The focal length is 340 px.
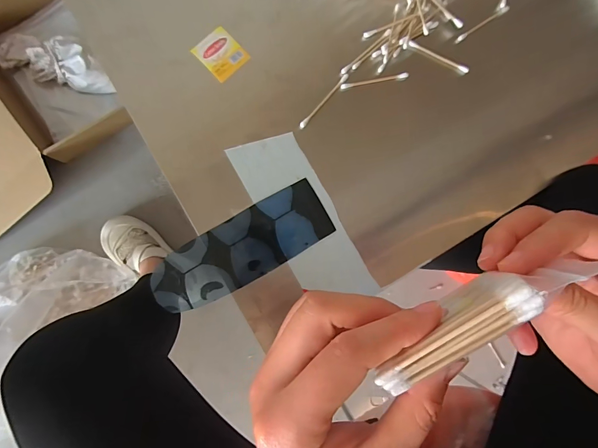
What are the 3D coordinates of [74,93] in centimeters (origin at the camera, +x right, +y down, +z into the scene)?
(-50.4, -29.2, 75.1)

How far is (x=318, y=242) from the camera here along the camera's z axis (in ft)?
1.056

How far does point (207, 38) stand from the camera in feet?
1.067

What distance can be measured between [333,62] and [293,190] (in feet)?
0.451

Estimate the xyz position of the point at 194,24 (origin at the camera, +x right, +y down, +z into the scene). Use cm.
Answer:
(-10.1, -19.3, 32.4)

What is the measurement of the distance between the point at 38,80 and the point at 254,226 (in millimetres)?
741

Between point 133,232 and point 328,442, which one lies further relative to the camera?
point 133,232

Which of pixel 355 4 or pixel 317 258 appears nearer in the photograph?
pixel 317 258

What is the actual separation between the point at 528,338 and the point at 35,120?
920 millimetres

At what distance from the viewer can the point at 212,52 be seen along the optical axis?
0.324 metres

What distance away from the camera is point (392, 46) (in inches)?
13.66

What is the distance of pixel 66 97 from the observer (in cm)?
74.4

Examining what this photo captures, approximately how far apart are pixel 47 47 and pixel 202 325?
674 millimetres

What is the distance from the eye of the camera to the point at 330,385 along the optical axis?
131 millimetres

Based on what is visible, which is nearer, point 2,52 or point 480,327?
point 480,327

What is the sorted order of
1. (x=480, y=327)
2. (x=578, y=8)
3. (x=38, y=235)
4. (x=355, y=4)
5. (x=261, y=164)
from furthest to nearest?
(x=38, y=235) → (x=578, y=8) → (x=355, y=4) → (x=261, y=164) → (x=480, y=327)

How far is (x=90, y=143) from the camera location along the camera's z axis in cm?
71.3

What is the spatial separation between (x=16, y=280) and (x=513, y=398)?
0.845m

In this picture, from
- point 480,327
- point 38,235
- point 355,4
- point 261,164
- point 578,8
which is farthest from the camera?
point 38,235

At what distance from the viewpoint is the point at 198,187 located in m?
0.317

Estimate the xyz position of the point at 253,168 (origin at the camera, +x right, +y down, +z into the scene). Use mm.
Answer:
(-44, -53, 320)

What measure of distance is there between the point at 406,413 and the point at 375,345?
0.038 m

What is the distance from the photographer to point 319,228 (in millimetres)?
326
